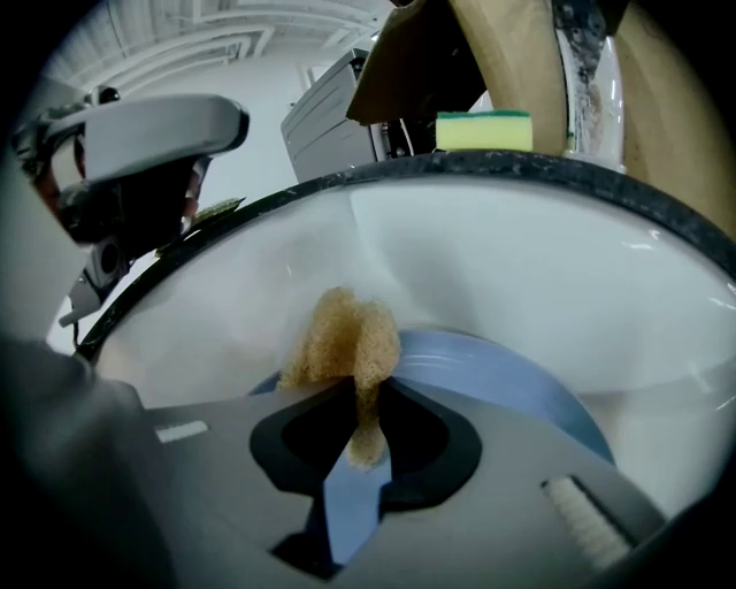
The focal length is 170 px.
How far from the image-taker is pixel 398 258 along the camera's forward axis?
16.8 cm

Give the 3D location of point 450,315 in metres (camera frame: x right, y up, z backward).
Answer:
(0.072, -0.021, -0.149)

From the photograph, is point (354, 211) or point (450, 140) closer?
point (450, 140)

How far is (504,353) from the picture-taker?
0.11 meters

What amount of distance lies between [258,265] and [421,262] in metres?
0.15

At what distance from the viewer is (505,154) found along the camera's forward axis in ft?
0.20

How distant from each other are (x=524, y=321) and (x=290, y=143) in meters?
0.89

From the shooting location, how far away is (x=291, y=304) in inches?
6.01

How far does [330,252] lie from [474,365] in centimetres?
16.6

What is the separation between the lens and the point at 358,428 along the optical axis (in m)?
0.10

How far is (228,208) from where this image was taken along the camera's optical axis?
0.509 ft

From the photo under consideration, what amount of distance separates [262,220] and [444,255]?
0.17m

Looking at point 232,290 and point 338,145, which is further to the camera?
point 338,145

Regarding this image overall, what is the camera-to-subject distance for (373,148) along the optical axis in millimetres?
352

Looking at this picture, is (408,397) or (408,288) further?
(408,288)

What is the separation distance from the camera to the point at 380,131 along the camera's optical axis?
315 millimetres

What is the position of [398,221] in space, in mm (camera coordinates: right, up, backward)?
(25, 64, -149)
